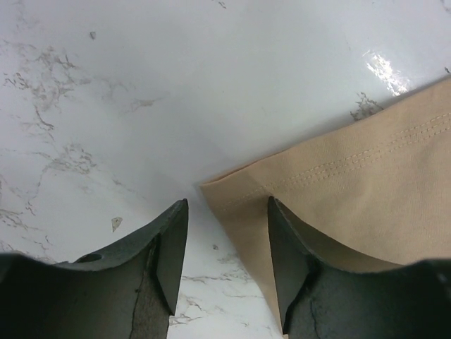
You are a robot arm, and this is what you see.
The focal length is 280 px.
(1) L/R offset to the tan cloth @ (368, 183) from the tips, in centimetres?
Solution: The left/right gap between the gripper fingers and the tan cloth @ (368, 183) measures 7.4 centimetres right.
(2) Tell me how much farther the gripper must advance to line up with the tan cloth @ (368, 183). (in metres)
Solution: Measured along the approach axis, the fingertips are short of the tan cloth @ (368, 183) by 0.005 metres.
